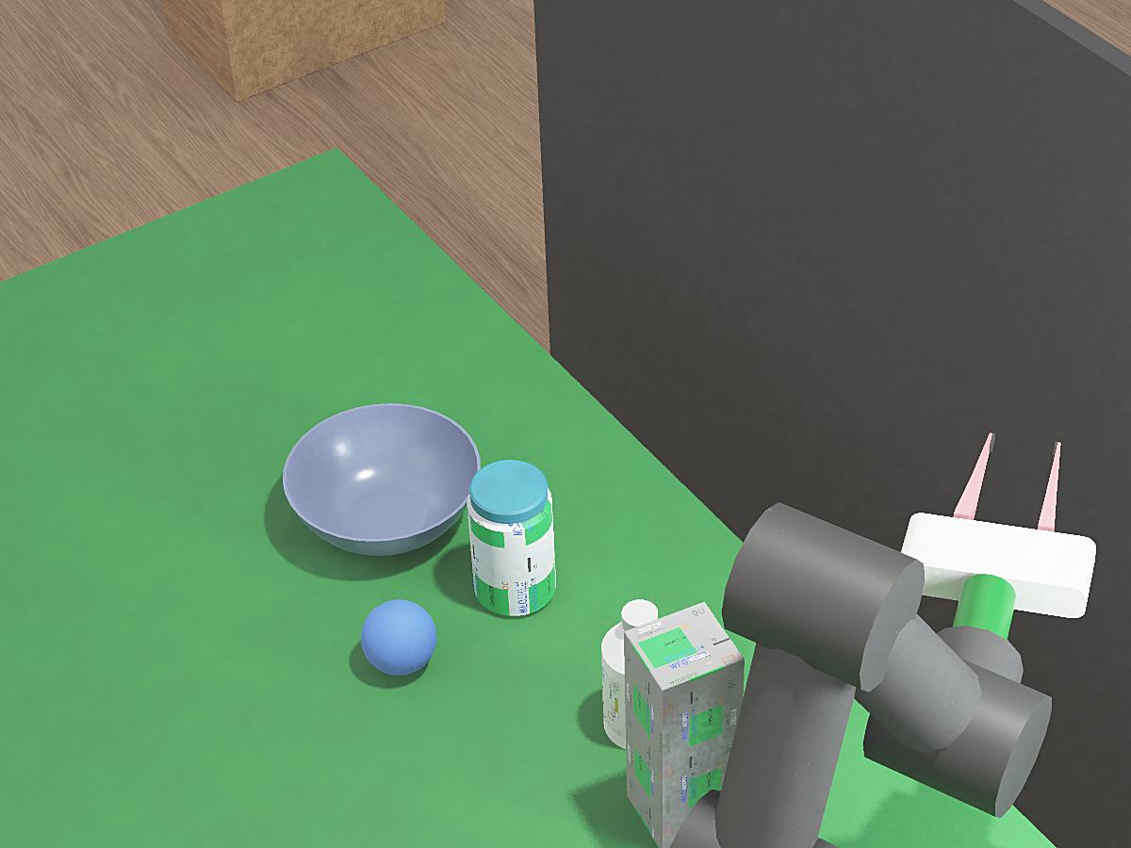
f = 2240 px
estimated depth of the box at (679, 714) ... 5.7 ft
the bowl at (381, 478) depth from viewpoint ... 7.1 ft
the ball at (399, 637) z distance from camera ... 6.4 ft
the jar at (512, 538) distance from lens ... 6.4 ft
